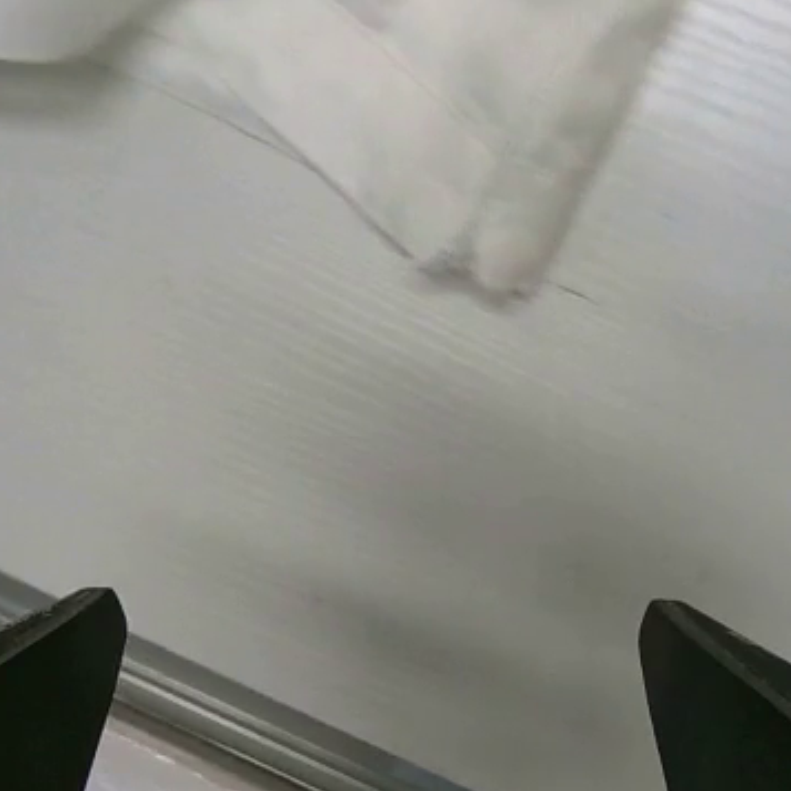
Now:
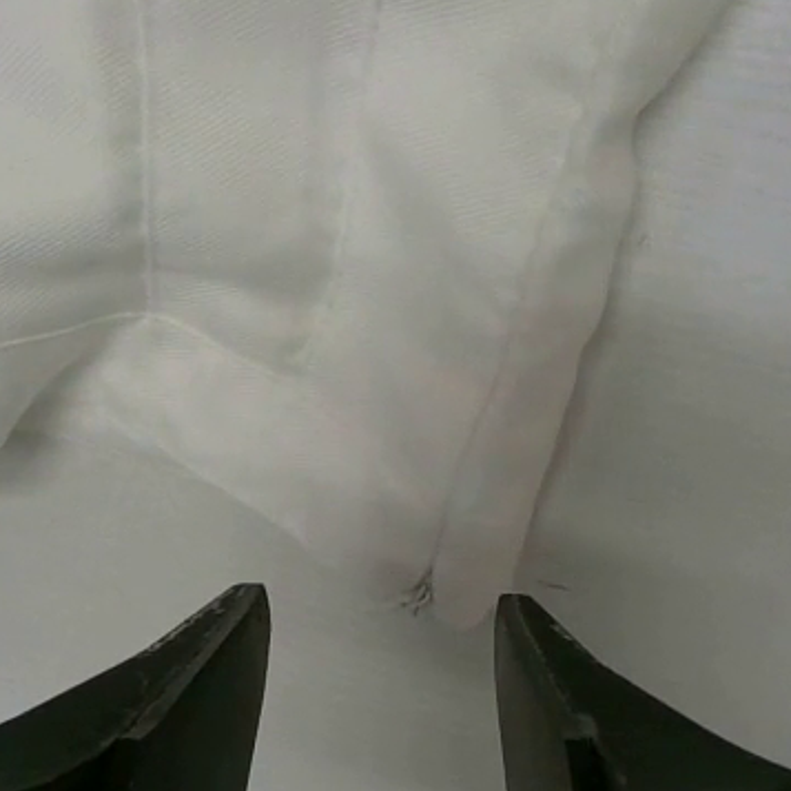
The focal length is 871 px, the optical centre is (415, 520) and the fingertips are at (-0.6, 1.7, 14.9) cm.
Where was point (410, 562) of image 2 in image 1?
[456, 224]
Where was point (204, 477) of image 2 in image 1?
[275, 125]
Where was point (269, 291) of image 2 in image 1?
out of view
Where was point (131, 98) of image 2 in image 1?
out of view
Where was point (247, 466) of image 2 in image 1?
[318, 118]
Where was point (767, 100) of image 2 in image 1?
out of view
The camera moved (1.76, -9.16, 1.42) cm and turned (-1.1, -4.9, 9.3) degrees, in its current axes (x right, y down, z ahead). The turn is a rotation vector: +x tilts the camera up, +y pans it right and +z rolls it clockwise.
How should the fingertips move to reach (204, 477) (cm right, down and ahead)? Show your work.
In image 1: (275, 125)
Lens distortion: small
Without the rotation = (275, 125) rotated by (1.1, 4.9, -9.3) degrees = (287, 132)
Parallax in y = 132 − 477 = -345 px
Pixels from centre = 132 − 520 = -388 px
Depth = (focal length × move down − pixels from centre × move ahead) / parallax = (871 × (-9.16) − (-388) × 1.42) / (-345) = (-7978.36 − (-550.96)) / (-345) = -7427.4 / (-345) = 21.5 cm
Right of the camera = (x − centre x) × depth / focal length = (204 − 415) × 21.5 / 871 = -5.2 cm
Down from the camera = (y − centre y) × depth / focal length = (477 − 520) × 21.5 / 871 = -1.1 cm
Offset = (right, down, depth) − fingertips = (-5.2, -1.1, 21.5) − (-0.6, 1.7, 14.9) = (-4.6, -2.8, 6.6) cm
Between the fingers? no
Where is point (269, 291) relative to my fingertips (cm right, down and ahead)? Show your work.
In image 1: out of view, so can't triangulate
Estimated depth ≈ 18.7 cm
Right of the camera = (x − centre x) × depth / focal length = (269 − 415) × 18.7 / 871 = -3.1 cm
Down from the camera = (y − centre y) × depth / focal length = (291 − 520) × 18.7 / 871 = -4.9 cm
Offset = (right, down, depth) − fingertips = (-3.1, -4.9, 18.7) − (-0.6, 1.7, 14.9) = (-2.5, -6.6, 3.8) cm
Between the fingers? no
